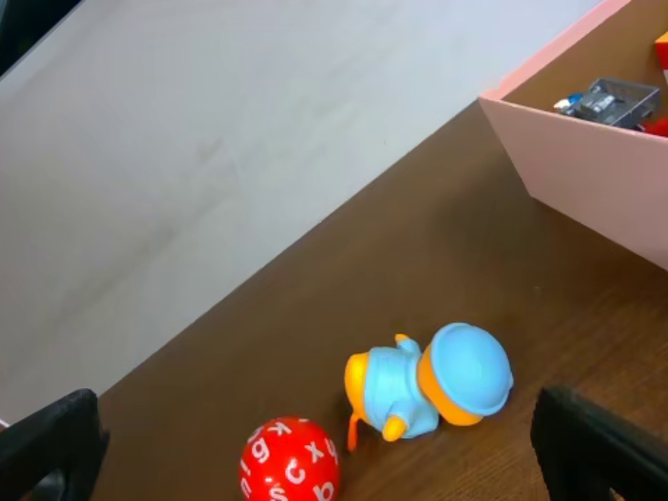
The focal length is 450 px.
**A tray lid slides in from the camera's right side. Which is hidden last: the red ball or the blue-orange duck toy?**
the red ball

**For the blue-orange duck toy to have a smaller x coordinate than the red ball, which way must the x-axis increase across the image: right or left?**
left

